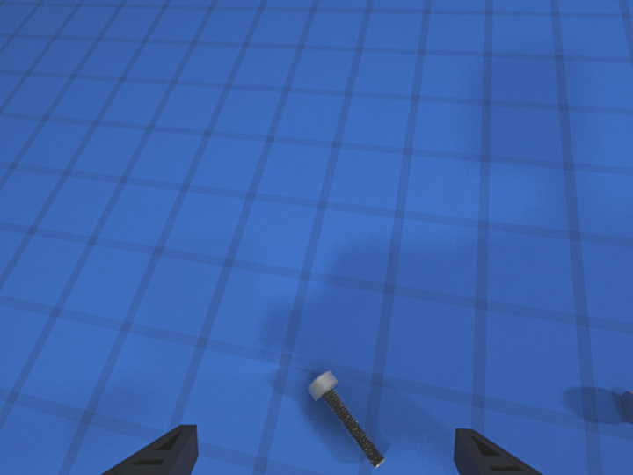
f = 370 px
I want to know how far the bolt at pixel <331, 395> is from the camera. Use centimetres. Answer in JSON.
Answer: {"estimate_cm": 14.5}
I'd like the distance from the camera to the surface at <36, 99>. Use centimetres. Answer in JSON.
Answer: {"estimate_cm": 25.6}
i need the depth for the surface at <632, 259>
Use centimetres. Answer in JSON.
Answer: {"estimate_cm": 16.2}
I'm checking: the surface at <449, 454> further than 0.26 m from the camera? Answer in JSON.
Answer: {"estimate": false}
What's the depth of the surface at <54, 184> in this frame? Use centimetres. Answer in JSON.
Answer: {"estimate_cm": 22.0}
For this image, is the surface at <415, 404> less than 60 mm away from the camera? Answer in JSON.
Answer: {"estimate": false}
